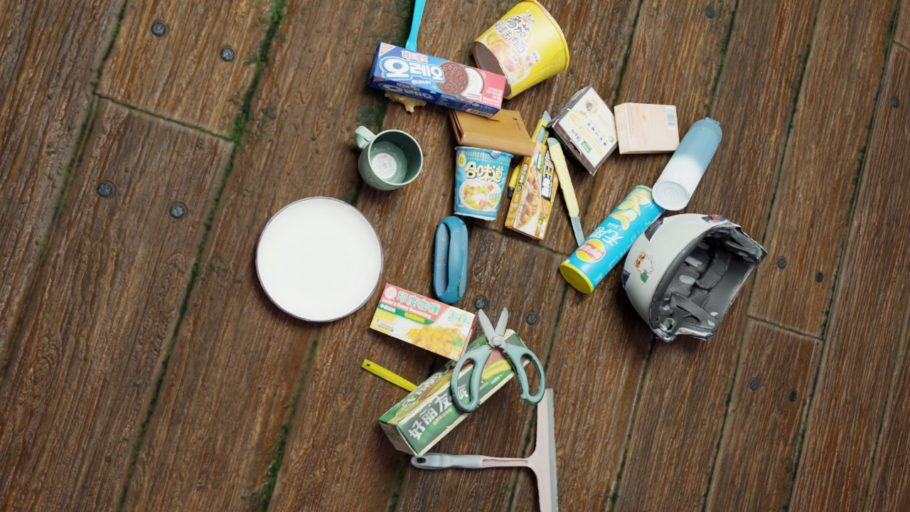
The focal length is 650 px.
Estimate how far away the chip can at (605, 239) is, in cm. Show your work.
Opposite edges: (651, 193), (566, 281)
True size parallel to the image plane: about 21.6 cm
Size in pixels = sqrt((651 - 566)^2 + (281 - 193)^2) = 122 px
Depth = focal length * true size / size in pixels = 650 * 21.6 / 122 = 115.1 cm
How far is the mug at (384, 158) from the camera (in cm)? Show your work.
Opposite edges: (358, 158), (423, 158)
True size parallel to the image plane: about 10.0 cm
Size in pixels = 423 - 358 = 65 px
Depth = focal length * true size / size in pixels = 650 * 10.0 / 65 = 100.0 cm
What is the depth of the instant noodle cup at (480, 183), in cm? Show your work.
Opposite edges: (484, 148), (484, 219)
True size parallel to the image plane: about 11.7 cm
Size in pixels = 219 - 148 = 71 px
Depth = focal length * true size / size in pixels = 650 * 11.7 / 71 = 107.1 cm
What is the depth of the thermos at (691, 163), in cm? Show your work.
Opposite edges: (715, 120), (661, 207)
True size parallel to the image plane: about 18.3 cm
Size in pixels = sqrt((715 - 661)^2 + (207 - 120)^2) = 102 px
Depth = focal length * true size / size in pixels = 650 * 18.3 / 102 = 116.6 cm
